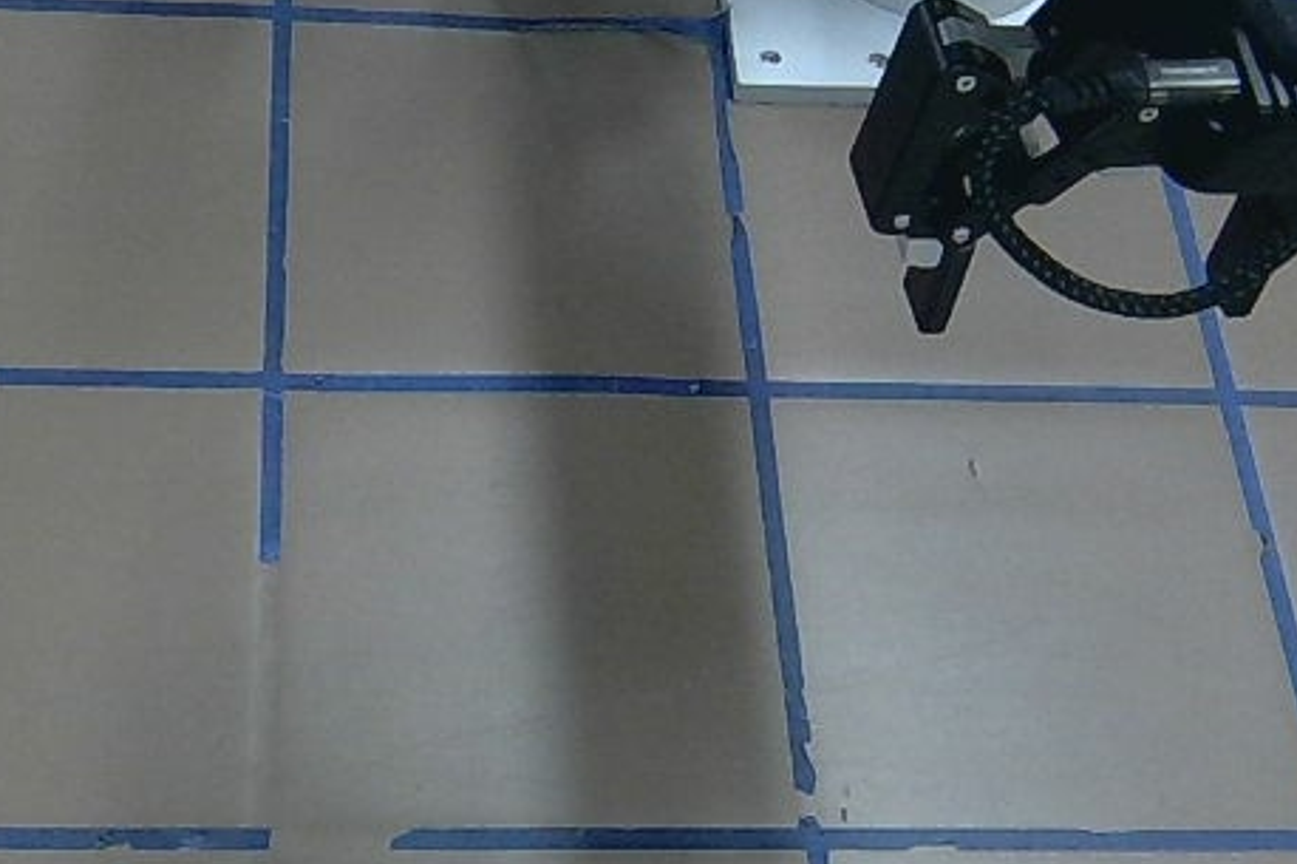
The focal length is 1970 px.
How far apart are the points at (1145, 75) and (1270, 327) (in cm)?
57.6
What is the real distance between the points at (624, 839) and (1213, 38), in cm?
48.2
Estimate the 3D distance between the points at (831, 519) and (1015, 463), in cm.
10.0
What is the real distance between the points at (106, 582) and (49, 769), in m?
0.095
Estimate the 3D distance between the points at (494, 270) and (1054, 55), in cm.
52.9
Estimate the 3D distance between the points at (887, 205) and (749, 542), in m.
0.427
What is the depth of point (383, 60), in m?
1.081
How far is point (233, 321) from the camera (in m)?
0.990
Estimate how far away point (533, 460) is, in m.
0.956
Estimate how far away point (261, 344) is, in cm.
98.4
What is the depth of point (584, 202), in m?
1.037
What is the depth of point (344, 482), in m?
0.944
